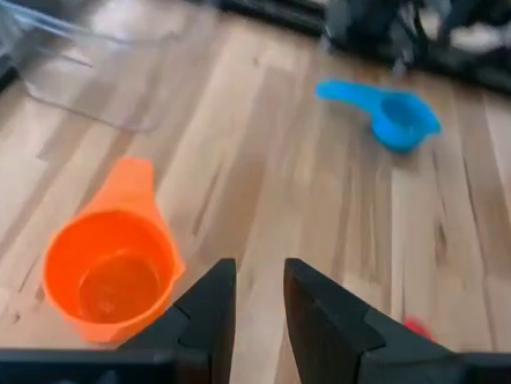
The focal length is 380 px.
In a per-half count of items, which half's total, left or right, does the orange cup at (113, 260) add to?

Left.

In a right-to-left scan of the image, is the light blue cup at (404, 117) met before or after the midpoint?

Before.

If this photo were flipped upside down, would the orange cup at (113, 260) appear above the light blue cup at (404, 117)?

Yes.

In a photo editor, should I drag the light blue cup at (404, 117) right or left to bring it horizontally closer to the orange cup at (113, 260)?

Left.

